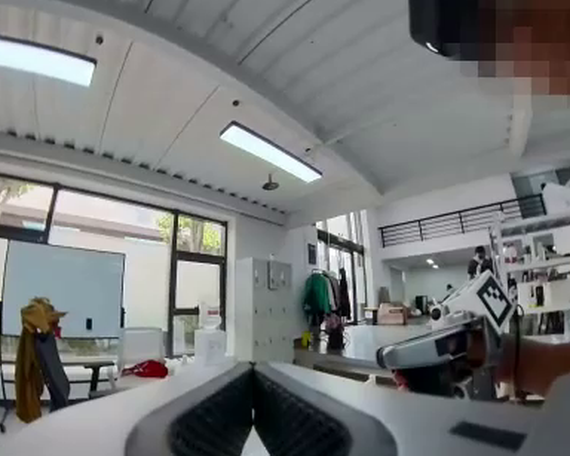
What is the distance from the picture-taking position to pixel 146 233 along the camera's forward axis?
269.5 cm

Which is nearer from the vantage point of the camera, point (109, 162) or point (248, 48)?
point (248, 48)

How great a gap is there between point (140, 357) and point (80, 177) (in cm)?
212.9

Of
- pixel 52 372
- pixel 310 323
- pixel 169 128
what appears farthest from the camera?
pixel 310 323

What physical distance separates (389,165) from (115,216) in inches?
142.42

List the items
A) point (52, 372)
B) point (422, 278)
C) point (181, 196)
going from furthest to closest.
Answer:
1. point (422, 278)
2. point (181, 196)
3. point (52, 372)

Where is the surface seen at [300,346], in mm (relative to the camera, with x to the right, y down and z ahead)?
(315, 1996, 3500)

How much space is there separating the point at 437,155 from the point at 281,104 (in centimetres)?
207.4

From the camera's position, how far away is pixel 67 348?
1.575 metres

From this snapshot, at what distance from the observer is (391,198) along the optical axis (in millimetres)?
3184

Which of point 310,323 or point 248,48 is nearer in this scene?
point 248,48

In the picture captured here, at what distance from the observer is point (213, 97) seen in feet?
5.555

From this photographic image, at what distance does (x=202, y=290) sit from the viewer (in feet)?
10.175

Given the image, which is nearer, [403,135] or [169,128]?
[169,128]

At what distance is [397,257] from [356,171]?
517.6cm

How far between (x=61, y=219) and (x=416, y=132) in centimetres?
408.4

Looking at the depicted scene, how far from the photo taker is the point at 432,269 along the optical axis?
7.133 metres

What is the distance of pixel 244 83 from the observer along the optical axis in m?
1.404

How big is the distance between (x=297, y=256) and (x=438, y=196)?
4.958 meters

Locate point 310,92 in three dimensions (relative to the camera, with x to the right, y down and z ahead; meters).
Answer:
(0.241, -1.124, 1.776)

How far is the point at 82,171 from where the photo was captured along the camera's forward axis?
1937 mm

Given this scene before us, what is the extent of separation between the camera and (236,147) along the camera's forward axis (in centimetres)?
238.6

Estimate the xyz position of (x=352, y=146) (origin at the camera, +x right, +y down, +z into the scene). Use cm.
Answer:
(75.9, -90.9, 247.2)
